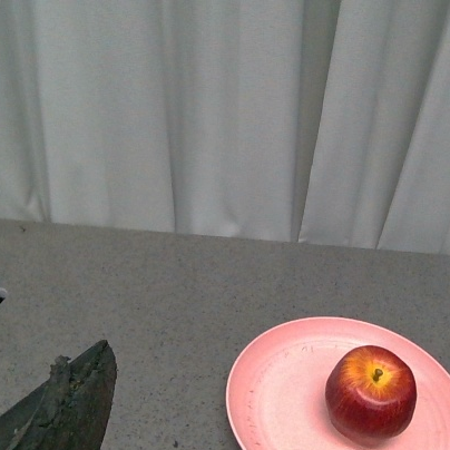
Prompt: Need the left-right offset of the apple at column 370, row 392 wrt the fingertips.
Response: Right 8.6 centimetres

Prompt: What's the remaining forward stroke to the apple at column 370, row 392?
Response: Approximately 19.0 centimetres

